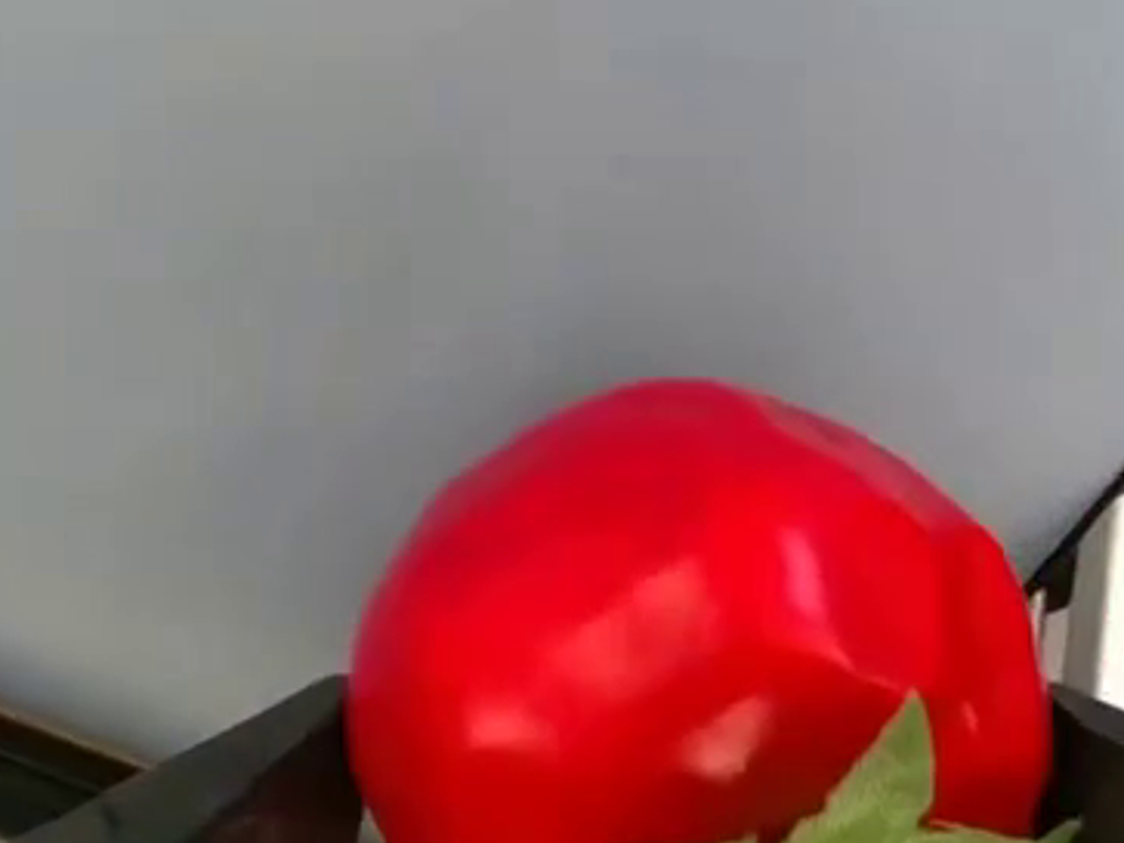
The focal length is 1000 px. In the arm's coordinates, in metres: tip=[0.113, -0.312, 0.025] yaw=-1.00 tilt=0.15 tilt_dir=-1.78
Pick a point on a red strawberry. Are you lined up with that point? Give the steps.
Red strawberry: at (699, 708)
Going straight down, the gripper lands at: (660, 723)
Error right in the picture ≈ -0.003 m
Error up in the picture ≈ 0.020 m
Picture right, in the arm's axes = (cos(yaw), sin(yaw)) = (cos(-1.00), sin(-1.00)) = (0.540, -0.841)
Picture up, in the arm's axes = (-sin(yaw), cos(yaw)) = (0.841, 0.540)
Move = error right · picture right + error up · picture up = -0.003 · (0.540, -0.841) + 0.020 · (0.841, 0.540) = (0.015, 0.013) m
Goal = tip + move = (0.113, -0.312) + (0.015, 0.013) = (0.128, -0.299) m
Distance to move = √(0.015² + 0.013²) = 0.01985 m
Lined up (within 0.02 m)? 0.01985 < 0.02, so yes
